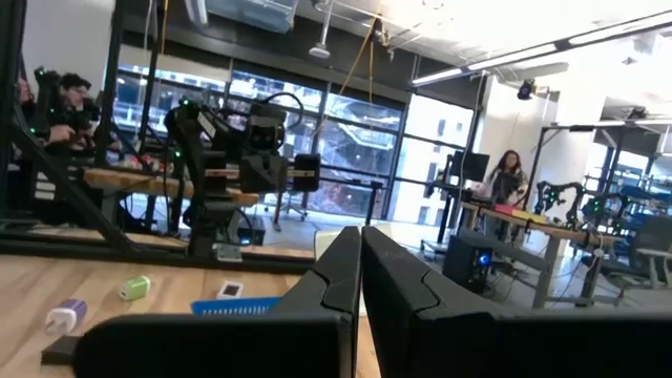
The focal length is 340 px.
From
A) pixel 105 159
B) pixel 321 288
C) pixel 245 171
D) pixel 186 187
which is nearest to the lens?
pixel 321 288

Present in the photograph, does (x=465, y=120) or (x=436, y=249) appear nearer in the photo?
(x=436, y=249)

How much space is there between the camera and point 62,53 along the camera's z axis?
2785 mm

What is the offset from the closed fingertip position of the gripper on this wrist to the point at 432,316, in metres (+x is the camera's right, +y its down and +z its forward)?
(0.005, 0.003, -0.054)

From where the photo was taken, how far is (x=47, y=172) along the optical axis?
60.4cm

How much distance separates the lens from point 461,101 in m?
4.774

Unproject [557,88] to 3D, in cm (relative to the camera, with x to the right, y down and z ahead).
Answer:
(274.7, -118.9, 415.9)

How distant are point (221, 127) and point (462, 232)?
337.9 centimetres

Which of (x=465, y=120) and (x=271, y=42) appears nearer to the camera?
(x=271, y=42)

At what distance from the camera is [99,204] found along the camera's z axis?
1.560 meters

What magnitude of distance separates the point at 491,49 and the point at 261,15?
2.756m

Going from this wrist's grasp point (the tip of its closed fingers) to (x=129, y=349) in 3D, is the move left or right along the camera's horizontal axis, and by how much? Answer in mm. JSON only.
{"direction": "left", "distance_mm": 32}

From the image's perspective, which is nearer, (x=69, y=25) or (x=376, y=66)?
(x=69, y=25)

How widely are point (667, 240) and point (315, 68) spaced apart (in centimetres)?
394.8

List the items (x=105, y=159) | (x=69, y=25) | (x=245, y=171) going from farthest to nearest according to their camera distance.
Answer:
(x=69, y=25) → (x=105, y=159) → (x=245, y=171)

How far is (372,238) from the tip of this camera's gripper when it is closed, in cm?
1.6

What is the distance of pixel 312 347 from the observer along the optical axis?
3.6cm

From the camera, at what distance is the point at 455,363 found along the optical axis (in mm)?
45

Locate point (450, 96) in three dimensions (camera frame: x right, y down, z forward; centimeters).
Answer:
(161.8, -123.6, 471.1)

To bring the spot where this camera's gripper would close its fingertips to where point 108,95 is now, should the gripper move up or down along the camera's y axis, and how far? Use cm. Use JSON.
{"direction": "up", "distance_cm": 50.5}

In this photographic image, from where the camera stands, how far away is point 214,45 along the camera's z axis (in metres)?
3.941

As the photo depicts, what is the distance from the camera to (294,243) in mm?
3236

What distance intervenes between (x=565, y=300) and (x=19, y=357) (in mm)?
3625

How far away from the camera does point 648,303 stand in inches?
128.47

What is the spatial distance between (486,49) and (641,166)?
2221mm

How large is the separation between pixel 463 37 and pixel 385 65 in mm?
1001

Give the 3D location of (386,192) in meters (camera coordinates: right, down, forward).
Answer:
(0.729, 0.101, 4.726)
